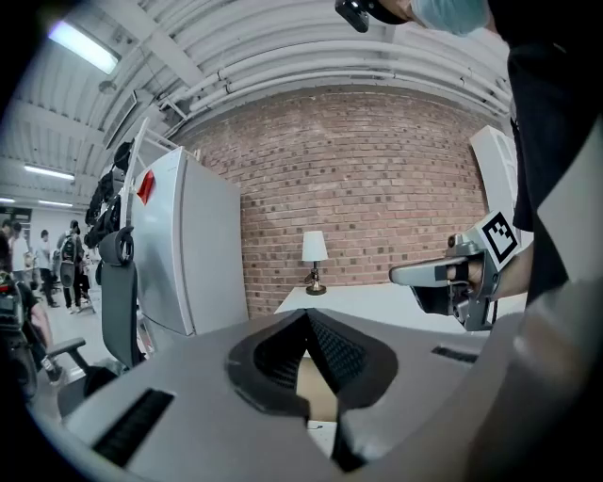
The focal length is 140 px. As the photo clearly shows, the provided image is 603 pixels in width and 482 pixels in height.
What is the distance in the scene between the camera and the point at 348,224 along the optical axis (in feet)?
3.117

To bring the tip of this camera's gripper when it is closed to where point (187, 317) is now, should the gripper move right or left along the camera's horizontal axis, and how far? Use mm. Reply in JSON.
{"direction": "left", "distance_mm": 527}

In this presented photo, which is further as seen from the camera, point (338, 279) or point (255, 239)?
point (255, 239)

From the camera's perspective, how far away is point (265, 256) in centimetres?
104.3

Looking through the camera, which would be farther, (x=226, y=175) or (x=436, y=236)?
(x=226, y=175)

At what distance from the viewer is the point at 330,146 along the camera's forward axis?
3.156 feet

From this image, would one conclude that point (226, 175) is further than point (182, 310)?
Yes

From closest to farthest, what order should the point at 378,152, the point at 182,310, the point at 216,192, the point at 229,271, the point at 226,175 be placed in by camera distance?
1. the point at 182,310
2. the point at 216,192
3. the point at 229,271
4. the point at 378,152
5. the point at 226,175

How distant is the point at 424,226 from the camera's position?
861mm

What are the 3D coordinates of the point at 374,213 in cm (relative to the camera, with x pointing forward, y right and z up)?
(92.1, 48.7, 19.0)

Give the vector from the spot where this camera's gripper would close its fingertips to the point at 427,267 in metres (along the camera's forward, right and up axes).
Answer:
(0.036, 0.148, 0.018)

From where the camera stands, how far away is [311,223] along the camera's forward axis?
98.9 centimetres

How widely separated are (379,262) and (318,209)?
56.2 cm

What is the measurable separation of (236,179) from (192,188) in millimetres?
583

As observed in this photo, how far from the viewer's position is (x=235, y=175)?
1.084 m

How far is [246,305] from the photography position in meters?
0.989

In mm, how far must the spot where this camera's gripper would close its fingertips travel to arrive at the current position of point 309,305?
666

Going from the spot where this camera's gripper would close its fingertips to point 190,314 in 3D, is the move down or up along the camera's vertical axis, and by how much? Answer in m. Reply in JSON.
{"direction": "down", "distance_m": 0.288}

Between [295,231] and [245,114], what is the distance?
1308mm

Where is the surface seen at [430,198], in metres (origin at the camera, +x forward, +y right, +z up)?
(0.850, 0.955, 0.322)

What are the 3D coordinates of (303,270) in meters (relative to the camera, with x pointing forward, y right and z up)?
(0.998, -0.004, -0.216)

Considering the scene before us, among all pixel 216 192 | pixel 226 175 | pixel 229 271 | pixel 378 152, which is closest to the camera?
pixel 216 192

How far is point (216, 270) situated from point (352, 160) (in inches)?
45.89

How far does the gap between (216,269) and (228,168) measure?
0.911 meters

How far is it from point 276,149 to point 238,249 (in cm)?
84.8

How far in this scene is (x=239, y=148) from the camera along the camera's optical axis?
1.080 m

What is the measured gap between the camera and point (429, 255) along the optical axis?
2.802ft
